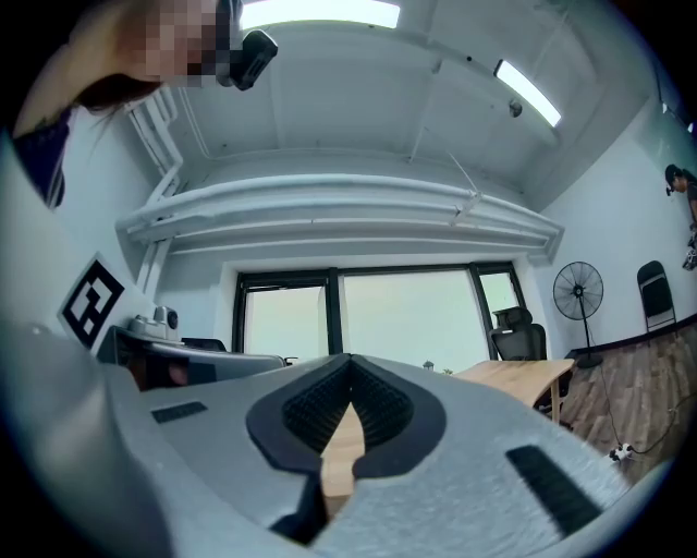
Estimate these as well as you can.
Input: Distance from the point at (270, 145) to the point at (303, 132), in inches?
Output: ~16.8 in
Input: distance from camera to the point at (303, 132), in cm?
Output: ~149.6 cm
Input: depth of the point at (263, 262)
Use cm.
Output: ~127.1 cm
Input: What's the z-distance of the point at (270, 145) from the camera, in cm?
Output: ~155.0 cm
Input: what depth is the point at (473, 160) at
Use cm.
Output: ~187.5 cm
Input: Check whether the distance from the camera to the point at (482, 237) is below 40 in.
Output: no
